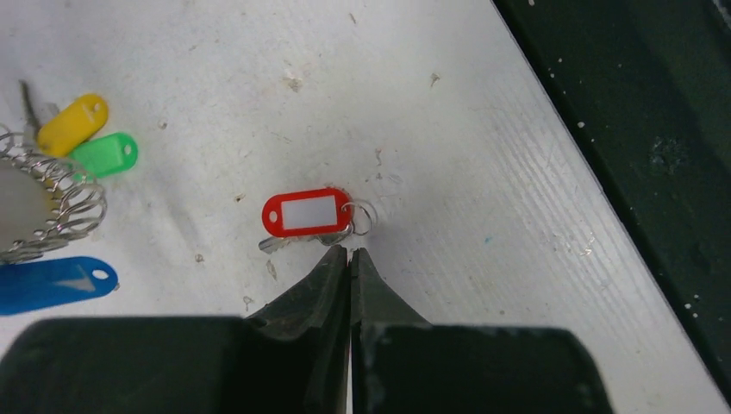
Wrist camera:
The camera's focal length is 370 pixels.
> Need the left-right offset of the green tag @ (106, 153) wrt the fingertips. In centimeters, please.
14 to the left
> how far do I still have to push forward to be even with the red tag @ (306, 213)
In centimeters, please.
4
> How far must the fingertips go to be at the yellow tag @ (74, 124)? In centimeters, please.
19
> How far off is the blue tag @ (52, 283) from the hand's fingertips? In centimeters, please.
11
